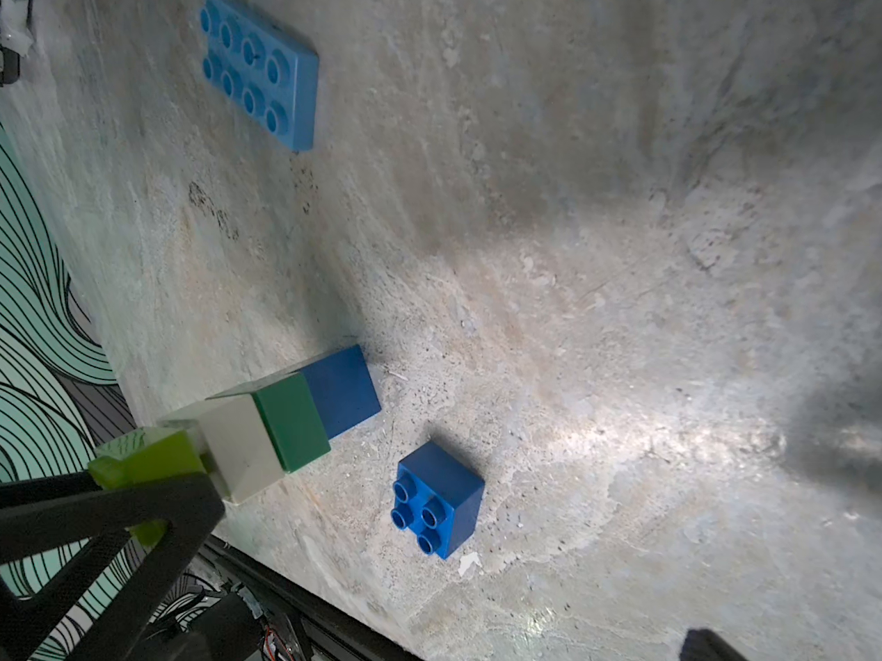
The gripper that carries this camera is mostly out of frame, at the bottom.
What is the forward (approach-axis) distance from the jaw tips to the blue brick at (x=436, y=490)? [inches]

3.4 inches

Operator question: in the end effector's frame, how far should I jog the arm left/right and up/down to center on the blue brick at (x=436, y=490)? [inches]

left 0.1 inches, down 1.1 inches

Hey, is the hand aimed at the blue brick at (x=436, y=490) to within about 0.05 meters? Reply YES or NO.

YES

